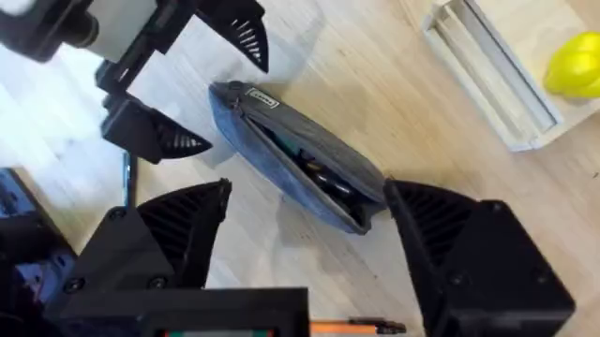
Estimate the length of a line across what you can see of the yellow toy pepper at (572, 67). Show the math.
True size ≈ 5.2 cm
Opposite edges: (572, 38), (572, 96)
Size in pixels = 96 − 38 = 58 px
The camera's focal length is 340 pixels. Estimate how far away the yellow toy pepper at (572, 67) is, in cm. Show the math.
Depth = focal length × true size ÷ size in pixels = 340 × 5.2 ÷ 58 = 30.5 cm
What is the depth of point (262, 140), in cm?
35.8
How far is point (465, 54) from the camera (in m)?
0.398
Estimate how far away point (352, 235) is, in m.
0.416
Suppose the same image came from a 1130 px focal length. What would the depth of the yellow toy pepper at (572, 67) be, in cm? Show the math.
Depth = focal length × true size ÷ size in pixels = 1130 × 5.2 ÷ 58 = 101.3 cm
